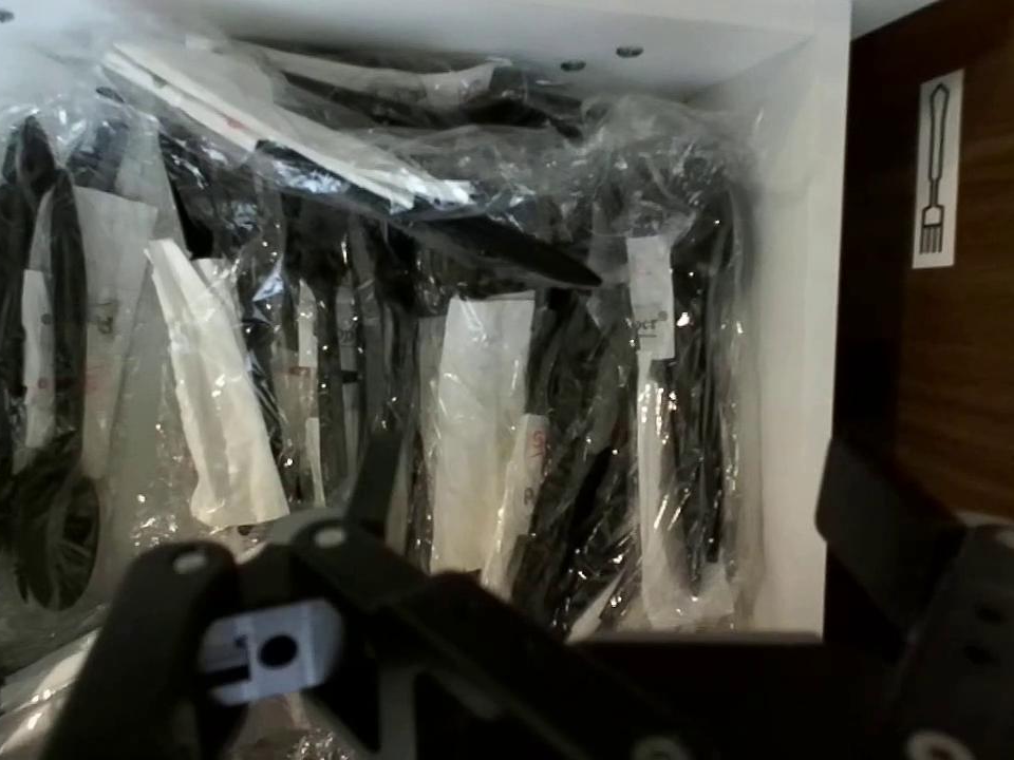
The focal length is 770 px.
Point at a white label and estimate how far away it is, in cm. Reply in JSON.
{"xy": [940, 91], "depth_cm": 30.0}
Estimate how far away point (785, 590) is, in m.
0.28
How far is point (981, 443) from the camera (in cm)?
29.1
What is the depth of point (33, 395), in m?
0.26
